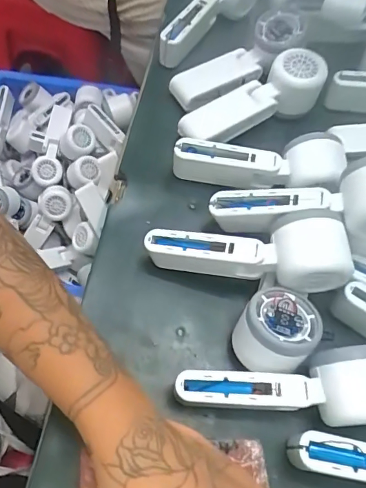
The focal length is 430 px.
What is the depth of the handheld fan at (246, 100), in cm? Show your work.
Edge pixels: (185, 137), (317, 53)
True size ≈ 16.3 cm
Size in pixels = √((317 - 185)² + (137 - 53)²) = 156 px
Distance from the camera = focal length × true size / size in pixels = 430 × 16.3 / 156 = 44.9 cm
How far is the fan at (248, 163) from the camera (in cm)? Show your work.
Edge pixels: (173, 163), (346, 159)
True size ≈ 17.2 cm
Size in pixels = √((346 - 173)² + (163 - 159)²) = 173 px
Distance from the camera = focal length × true size / size in pixels = 430 × 17.2 / 173 = 42.8 cm
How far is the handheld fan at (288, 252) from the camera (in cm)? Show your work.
Edge pixels: (156, 266), (351, 252)
True size ≈ 16.8 cm
Size in pixels = √((351 - 156)² + (266 - 252)²) = 196 px
Distance from the camera = focal length × true size / size in pixels = 430 × 16.8 / 196 = 36.9 cm
